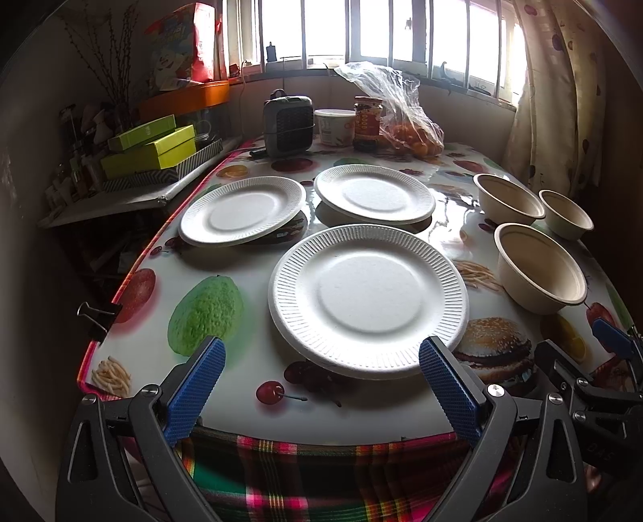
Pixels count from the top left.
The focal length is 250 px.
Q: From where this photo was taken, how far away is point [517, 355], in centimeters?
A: It's roughly 15.3 cm from the lens.
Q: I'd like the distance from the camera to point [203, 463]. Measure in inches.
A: Close to 4.6 in.
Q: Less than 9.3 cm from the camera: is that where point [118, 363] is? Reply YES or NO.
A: NO
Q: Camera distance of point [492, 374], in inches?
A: I'd say 5.7 in.
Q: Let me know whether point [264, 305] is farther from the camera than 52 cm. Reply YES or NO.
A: NO
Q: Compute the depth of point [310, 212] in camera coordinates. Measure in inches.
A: It's about 12.5 in away.
